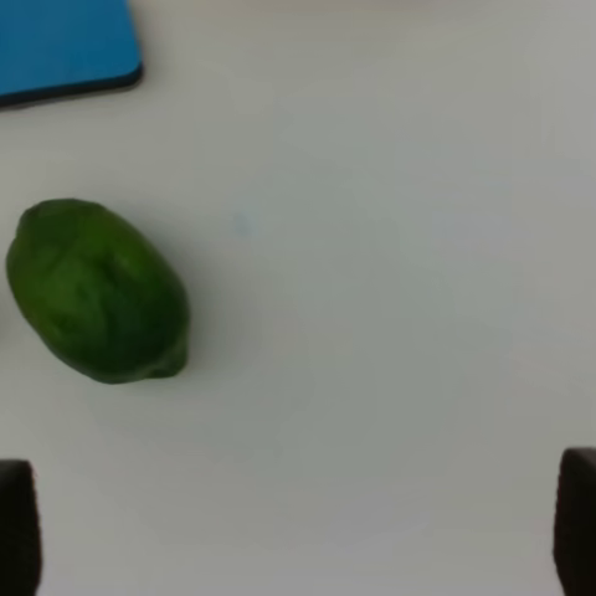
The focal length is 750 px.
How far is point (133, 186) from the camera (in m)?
0.354
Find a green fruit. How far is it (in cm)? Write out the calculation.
Location: (101, 297)
Opposite edges: (29, 210), (167, 377)
Size in the image = √((167 − 29)² + (377 − 210)²) = 217 px
True size ≈ 8.8 cm
Distance = focal length × true size ÷ size in the image = 750 × 8.8 ÷ 217 = 30.4 cm
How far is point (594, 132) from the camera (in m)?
0.387
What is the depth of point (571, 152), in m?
0.384
